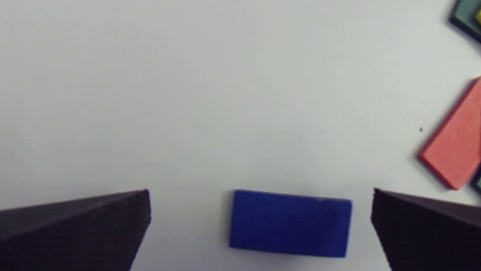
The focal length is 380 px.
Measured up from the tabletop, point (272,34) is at 0.0 cm.
